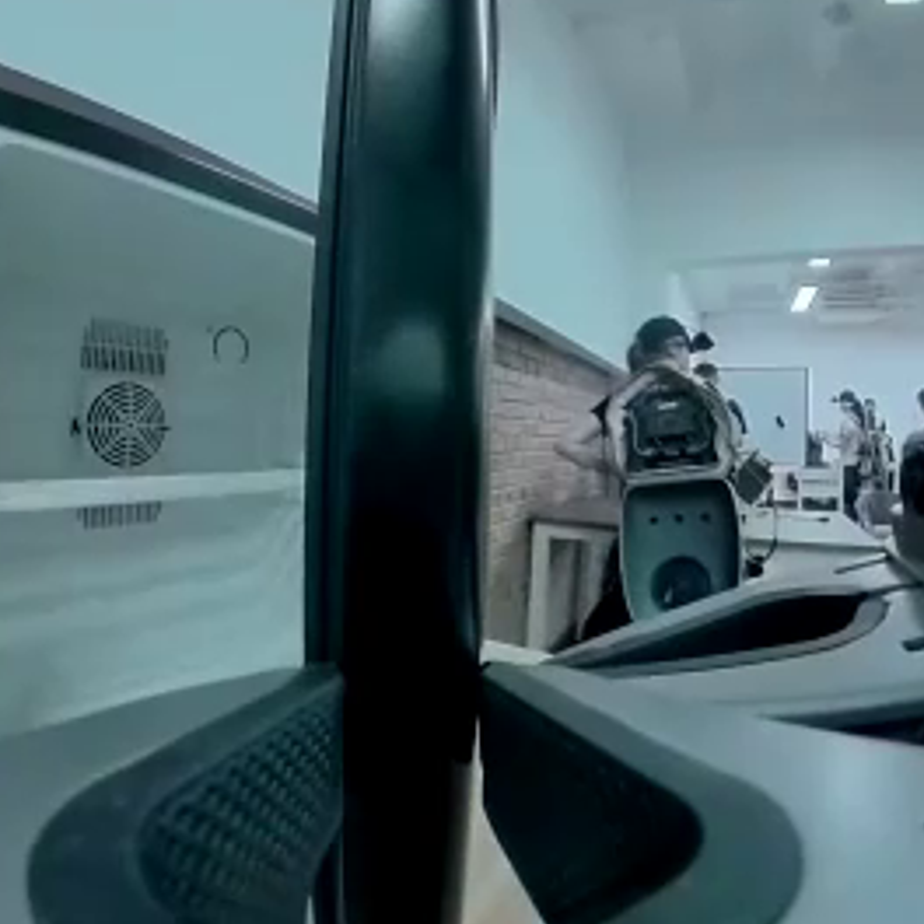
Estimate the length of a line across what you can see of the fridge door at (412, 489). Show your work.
Real size ≈ 3.4 cm
Opposite edges: (311, 487), (486, 491)
Size in the image = sqrt((486 - 311)^2 + (491 - 487)^2) = 175 px
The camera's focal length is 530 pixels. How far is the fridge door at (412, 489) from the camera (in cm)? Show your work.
Depth = focal length * real size / size in the image = 530 * 3.4 / 175 = 10.3 cm
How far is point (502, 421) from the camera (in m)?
1.737
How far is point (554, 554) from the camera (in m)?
2.025
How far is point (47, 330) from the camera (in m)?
0.411
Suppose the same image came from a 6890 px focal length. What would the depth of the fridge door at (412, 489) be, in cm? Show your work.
Depth = focal length * real size / size in the image = 6890 * 3.4 / 175 = 133.9 cm
